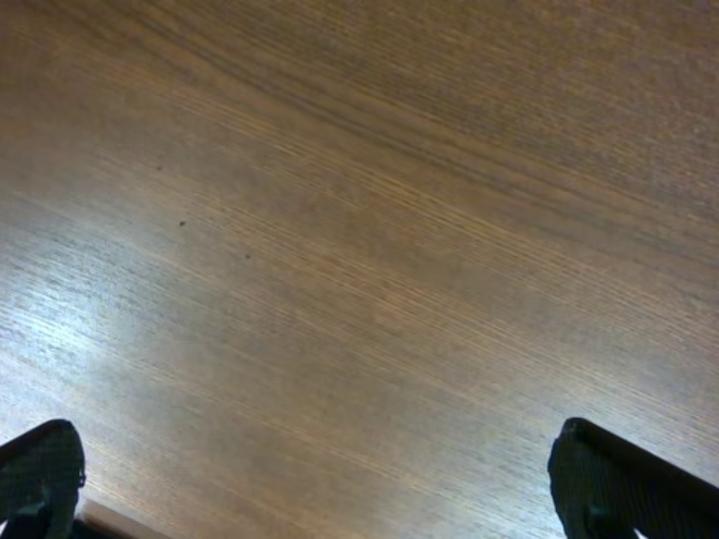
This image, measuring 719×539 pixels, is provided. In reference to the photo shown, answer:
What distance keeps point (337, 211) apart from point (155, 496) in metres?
0.235

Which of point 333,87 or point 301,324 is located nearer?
point 333,87

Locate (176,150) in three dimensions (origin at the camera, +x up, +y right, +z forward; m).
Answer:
(0.064, -0.099, 0.256)

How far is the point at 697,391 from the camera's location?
0.861 ft

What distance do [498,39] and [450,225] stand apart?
89 mm

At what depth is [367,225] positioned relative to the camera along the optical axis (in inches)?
10.09

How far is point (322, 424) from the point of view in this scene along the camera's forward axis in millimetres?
292

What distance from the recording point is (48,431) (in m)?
0.081

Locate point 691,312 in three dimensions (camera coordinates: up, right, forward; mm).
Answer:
(-21, 165, 252)

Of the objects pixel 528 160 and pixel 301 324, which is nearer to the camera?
pixel 528 160

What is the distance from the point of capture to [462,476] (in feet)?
0.955

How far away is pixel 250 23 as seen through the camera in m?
0.236

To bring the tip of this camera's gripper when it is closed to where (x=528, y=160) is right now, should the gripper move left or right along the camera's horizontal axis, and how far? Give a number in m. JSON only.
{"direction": "right", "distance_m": 0.088}

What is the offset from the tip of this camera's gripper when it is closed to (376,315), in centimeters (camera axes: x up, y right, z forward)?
(0.9, 1.6, 17.4)

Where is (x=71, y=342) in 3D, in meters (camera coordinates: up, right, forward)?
(-0.046, -0.183, 0.295)

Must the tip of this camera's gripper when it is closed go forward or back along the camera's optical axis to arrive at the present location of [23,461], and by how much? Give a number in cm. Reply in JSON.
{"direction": "back", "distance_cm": 2.2}

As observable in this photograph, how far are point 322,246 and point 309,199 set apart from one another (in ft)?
0.085

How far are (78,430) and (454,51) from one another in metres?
0.326

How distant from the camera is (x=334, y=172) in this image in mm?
251

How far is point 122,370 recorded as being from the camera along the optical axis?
0.297 m

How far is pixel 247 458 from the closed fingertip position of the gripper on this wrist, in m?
0.236

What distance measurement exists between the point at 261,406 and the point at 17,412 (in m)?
0.177

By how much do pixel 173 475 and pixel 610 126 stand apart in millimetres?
326

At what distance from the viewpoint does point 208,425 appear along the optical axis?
0.987 ft

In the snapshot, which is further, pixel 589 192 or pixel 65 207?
pixel 65 207
